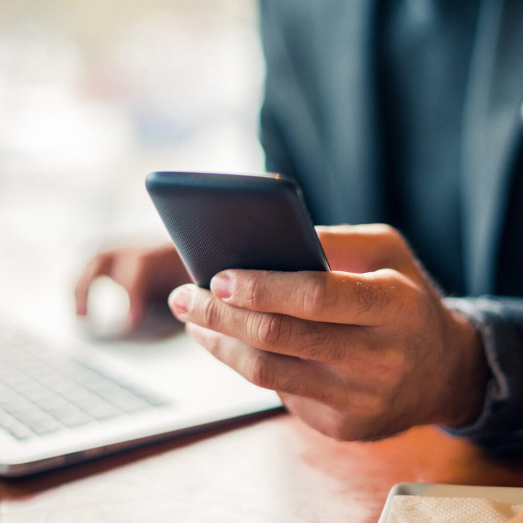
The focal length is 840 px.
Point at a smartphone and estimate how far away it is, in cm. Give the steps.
Location: (236, 221)
Edge pixels: (153, 201), (319, 243)
Size in the image = √((319 − 153)² + (243 − 201)²) = 171 px
True size ≈ 6.8 cm
Depth = focal length × true size ÷ size in the image = 840 × 6.8 ÷ 171 = 33.4 cm
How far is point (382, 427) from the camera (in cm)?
39.0
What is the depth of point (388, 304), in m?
0.35
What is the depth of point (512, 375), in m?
0.42
